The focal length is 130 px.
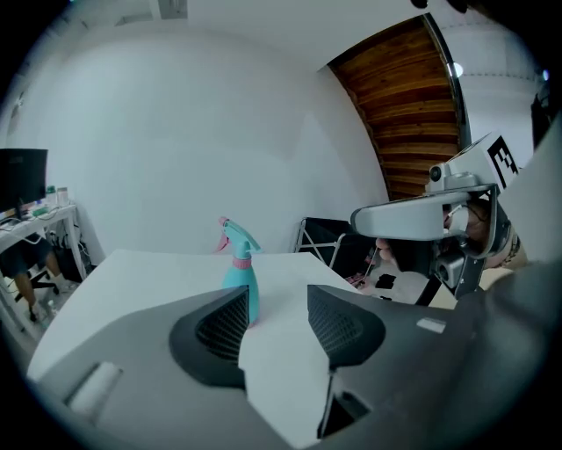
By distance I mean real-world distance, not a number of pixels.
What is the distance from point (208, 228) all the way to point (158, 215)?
0.430m

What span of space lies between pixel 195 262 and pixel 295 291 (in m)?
0.327

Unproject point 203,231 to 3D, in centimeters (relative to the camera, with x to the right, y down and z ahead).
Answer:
(-66.4, 7.7, 102.6)

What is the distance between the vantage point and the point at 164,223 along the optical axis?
0.867 m

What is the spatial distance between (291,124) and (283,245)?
1.216 m

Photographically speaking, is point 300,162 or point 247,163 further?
point 300,162

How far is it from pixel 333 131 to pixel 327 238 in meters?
1.198

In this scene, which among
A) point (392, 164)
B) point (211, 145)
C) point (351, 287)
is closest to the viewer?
point (351, 287)

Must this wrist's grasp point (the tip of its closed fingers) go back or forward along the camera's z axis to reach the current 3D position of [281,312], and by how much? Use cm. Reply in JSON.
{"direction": "forward", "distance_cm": 16.0}

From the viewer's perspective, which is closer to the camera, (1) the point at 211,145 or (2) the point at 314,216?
(1) the point at 211,145

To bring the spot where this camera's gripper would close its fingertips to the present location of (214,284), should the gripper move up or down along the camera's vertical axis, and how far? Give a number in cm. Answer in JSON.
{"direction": "down", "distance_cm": 11.1}

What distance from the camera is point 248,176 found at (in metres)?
1.053

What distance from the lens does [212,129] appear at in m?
0.817

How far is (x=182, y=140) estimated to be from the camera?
746 mm

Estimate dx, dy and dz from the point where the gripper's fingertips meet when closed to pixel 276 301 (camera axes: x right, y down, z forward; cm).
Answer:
(-2.1, 14.4, 18.9)

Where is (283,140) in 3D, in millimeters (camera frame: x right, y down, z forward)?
(17, -742, 1073)

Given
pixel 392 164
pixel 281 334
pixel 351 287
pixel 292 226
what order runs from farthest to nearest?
pixel 392 164 > pixel 292 226 > pixel 351 287 > pixel 281 334

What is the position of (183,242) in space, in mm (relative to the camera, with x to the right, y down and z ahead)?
(-843, 168, 975)

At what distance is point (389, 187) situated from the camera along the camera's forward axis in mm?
2071

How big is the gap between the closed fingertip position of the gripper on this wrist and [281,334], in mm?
198

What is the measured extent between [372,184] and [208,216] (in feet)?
7.609

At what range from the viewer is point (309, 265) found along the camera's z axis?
1.649 feet

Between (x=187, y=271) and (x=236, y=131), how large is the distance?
1040 millimetres

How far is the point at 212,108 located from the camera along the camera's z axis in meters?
0.755

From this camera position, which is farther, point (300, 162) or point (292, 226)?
point (292, 226)

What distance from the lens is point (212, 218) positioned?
1029 millimetres

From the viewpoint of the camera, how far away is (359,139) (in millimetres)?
1465
